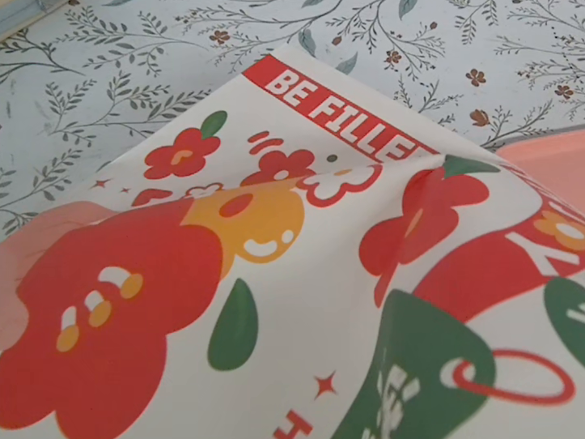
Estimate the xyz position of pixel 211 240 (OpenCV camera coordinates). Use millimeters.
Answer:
(-22, 6, 169)

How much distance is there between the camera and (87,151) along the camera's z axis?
41.3cm

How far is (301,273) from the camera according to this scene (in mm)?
152

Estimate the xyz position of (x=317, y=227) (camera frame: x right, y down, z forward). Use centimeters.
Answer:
(0.8, 0.2, 15.9)

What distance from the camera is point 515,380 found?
82 mm

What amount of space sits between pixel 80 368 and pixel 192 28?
356 millimetres

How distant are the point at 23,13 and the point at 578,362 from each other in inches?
18.78

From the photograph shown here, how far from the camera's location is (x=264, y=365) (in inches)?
5.53

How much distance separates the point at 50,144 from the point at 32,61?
0.078 metres

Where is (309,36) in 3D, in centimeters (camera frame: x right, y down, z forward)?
(1.7, -14.3, 45.5)

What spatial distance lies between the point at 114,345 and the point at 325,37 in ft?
1.153

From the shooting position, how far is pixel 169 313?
15.9 centimetres

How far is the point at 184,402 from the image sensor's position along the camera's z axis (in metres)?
0.143

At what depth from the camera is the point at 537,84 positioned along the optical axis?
42.3cm

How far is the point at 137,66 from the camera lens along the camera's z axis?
44.6 centimetres

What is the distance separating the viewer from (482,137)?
40.2 cm
